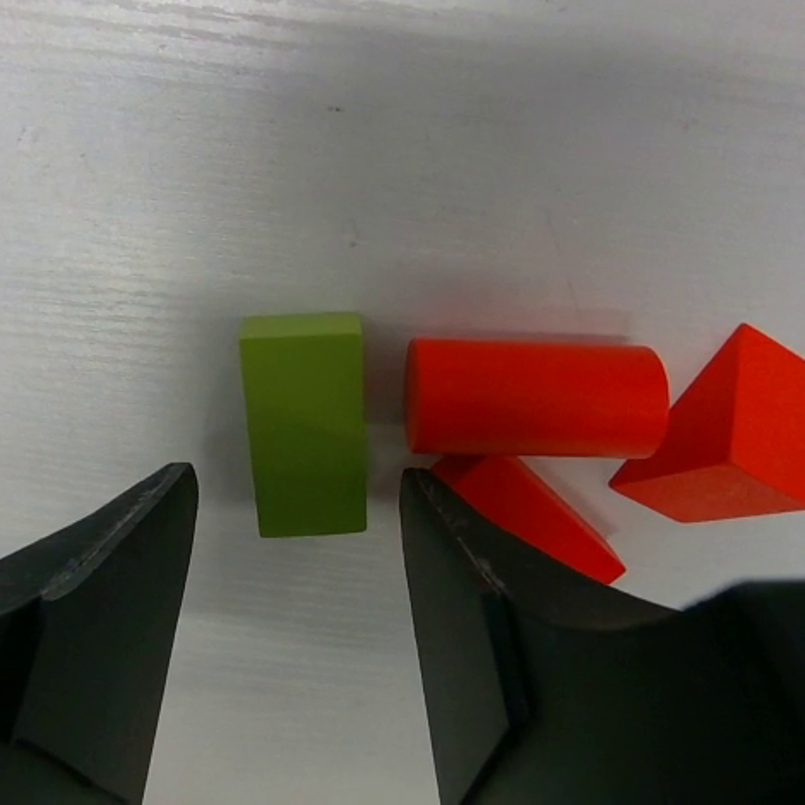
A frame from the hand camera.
Input: If you tore the picture into two strips with a vertical tear separating the lime-green block at pixel (300, 358) from the red wooden cylinder at pixel (478, 394), which strip would the red wooden cylinder at pixel (478, 394) be on, the right or left strip?
Output: right
Input: Would moving the red wooden cylinder at pixel (478, 394) leftward in the camera view bring it horizontally closer to the lime-green block at pixel (300, 358)?
Output: yes
